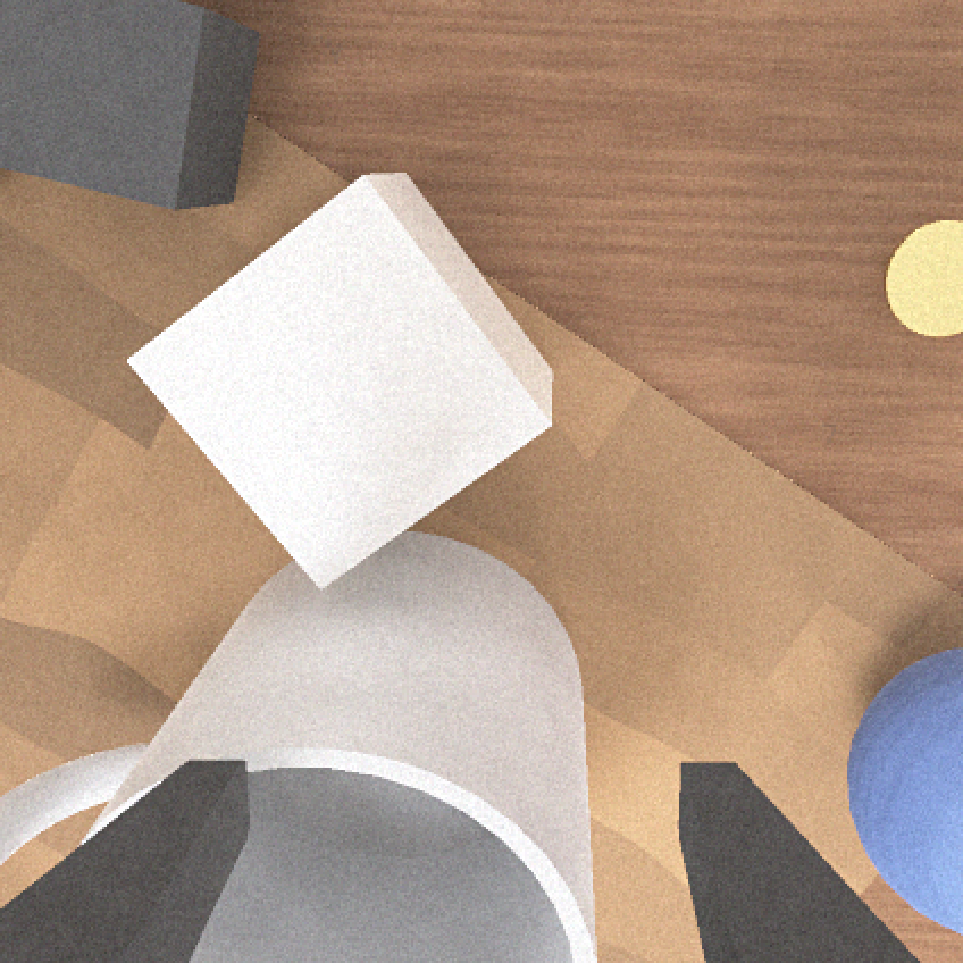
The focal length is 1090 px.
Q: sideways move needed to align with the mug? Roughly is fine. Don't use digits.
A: left: three centimetres
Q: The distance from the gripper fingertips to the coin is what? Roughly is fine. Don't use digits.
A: fourteen centimetres
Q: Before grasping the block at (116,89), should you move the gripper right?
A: nope
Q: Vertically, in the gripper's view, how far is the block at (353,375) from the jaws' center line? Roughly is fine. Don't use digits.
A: up: five centimetres
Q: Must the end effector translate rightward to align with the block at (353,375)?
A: nope
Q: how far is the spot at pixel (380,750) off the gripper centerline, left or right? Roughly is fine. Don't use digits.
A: left: one centimetre
